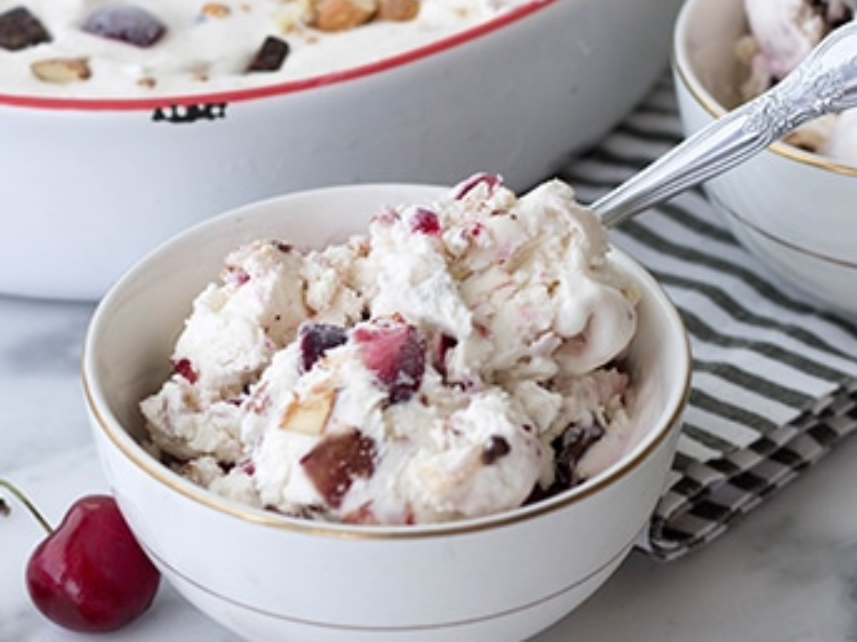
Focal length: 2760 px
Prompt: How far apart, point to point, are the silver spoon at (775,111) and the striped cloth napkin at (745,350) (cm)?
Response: 6.8

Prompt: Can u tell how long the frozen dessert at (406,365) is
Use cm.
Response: 9.3

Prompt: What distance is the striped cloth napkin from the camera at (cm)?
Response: 60.6

